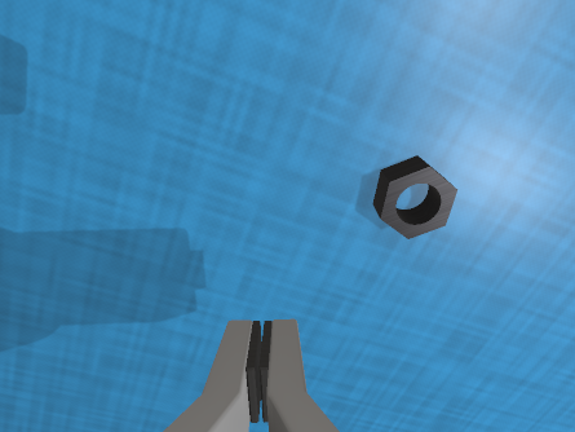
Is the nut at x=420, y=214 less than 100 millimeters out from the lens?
No
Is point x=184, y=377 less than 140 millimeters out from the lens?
No
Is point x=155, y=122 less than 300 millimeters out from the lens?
Yes
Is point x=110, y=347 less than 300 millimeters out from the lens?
Yes
